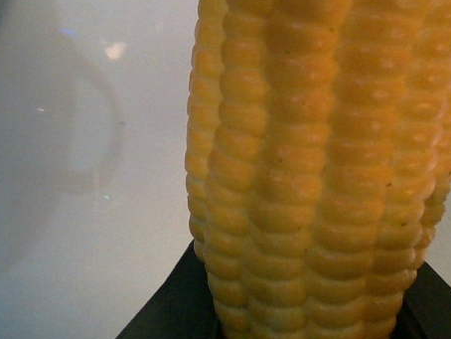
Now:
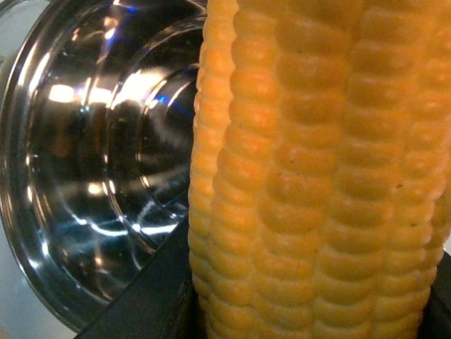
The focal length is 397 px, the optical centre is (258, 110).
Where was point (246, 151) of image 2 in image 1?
moved
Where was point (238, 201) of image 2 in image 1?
moved
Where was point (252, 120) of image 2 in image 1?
moved
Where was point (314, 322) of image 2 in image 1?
moved
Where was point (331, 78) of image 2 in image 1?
moved
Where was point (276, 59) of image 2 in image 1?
moved
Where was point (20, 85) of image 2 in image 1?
out of view
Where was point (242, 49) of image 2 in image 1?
moved
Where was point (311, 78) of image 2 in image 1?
moved
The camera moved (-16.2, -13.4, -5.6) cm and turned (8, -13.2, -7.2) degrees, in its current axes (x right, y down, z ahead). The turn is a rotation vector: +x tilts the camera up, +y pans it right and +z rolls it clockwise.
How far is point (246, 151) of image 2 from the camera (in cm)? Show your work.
Match in image 1: it moved, so can't triangulate
Depth: about 6.0 cm
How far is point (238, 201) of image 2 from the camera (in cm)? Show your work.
Match in image 1: it moved, so can't triangulate
Depth: about 6.1 cm
